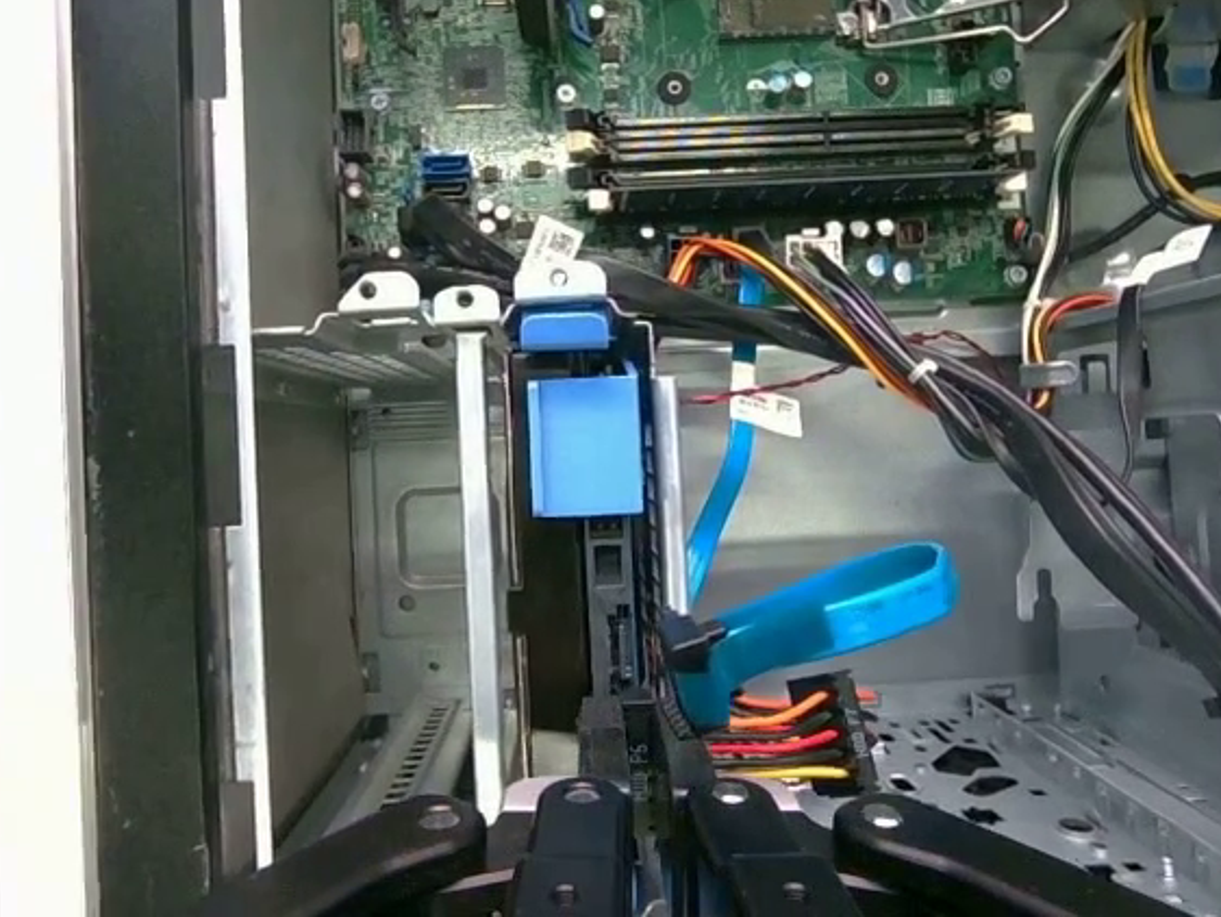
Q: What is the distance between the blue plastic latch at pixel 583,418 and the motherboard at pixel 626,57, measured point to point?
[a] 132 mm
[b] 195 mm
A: b
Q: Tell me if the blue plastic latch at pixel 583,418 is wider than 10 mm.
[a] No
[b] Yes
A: b
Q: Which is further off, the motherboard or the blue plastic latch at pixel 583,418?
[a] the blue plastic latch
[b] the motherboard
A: b
